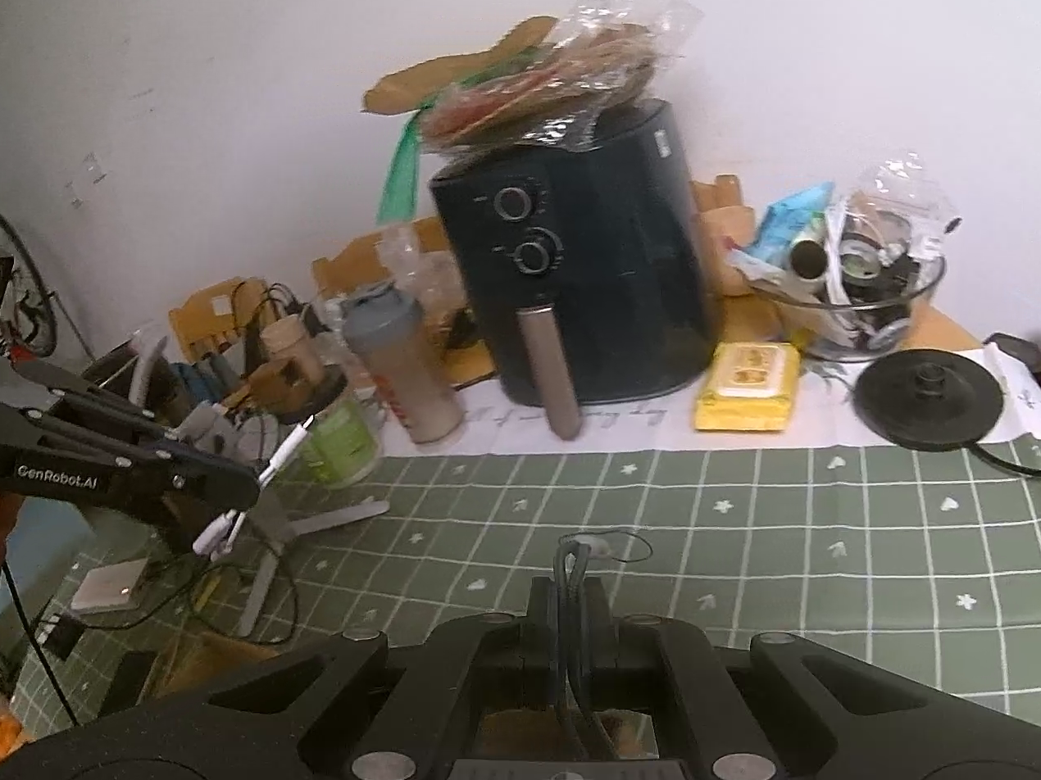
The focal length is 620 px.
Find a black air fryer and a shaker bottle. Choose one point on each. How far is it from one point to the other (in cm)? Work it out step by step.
Black air fryer: pixel (576, 251), depth ~ 54.9 cm
Shaker bottle: pixel (385, 321), depth ~ 59.5 cm
Difference across the image ~ 19.8 cm
Depth difference = 59.5 - 54.9 = 4.6 cm
Distance = sqrt(difference across the image**2 + depth difference**2) = sqrt(19.8**2 + 4.6**2) = 20.3 cm
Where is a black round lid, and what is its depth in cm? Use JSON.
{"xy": [923, 399], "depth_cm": 50.0}
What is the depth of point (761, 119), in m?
0.713
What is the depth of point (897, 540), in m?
0.417
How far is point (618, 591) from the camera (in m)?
0.467
